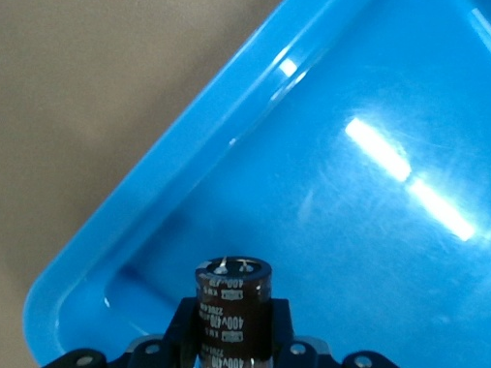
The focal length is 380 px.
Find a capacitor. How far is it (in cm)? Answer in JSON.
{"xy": [233, 285], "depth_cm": 13.0}
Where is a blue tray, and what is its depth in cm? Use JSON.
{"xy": [374, 149], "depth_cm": 16.7}
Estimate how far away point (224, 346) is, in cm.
13.3
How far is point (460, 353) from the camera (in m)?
0.196
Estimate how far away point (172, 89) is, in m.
0.159
